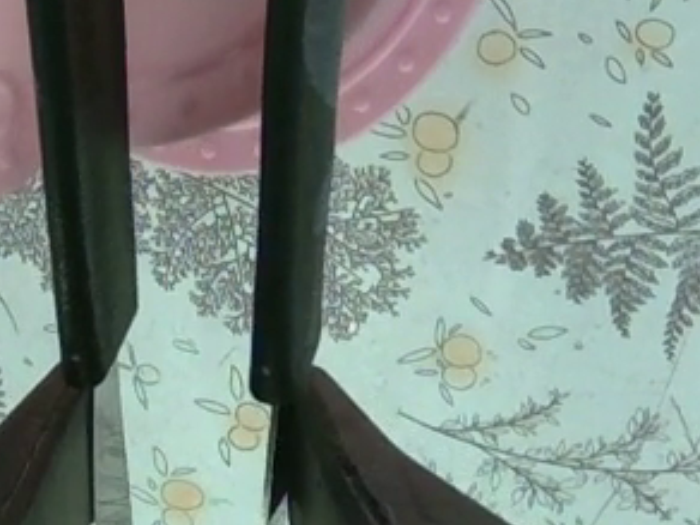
the spot at (694, 516) camera distance ... 0.293 meters
the spot at (485, 188) distance from viewpoint ... 0.259 meters
spatial distance the spot at (490, 341) to the spot at (605, 130) ... 0.061 meters
lens-to-spot at (3, 61) distance ... 0.138 meters
